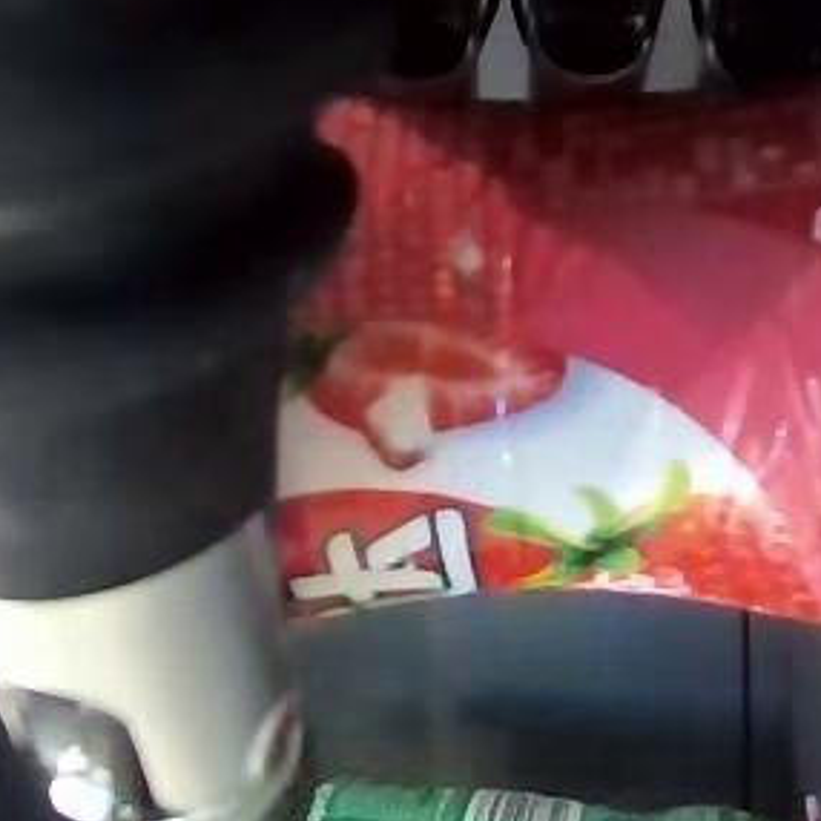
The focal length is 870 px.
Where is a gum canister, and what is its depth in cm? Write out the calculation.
Position in the image: (641, 340)
Edge pixels: (622, 590), (637, 99)
Apparent size = sqrt((637 - 622)^2 + (590 - 99)^2) = 491 px
Physical size ≈ 5.2 cm
Depth = focal length * physical size / apparent size = 870 * 5.2 / 491 = 9.2 cm
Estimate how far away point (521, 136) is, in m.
0.09
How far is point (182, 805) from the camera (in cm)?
8.8
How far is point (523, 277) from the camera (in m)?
0.09
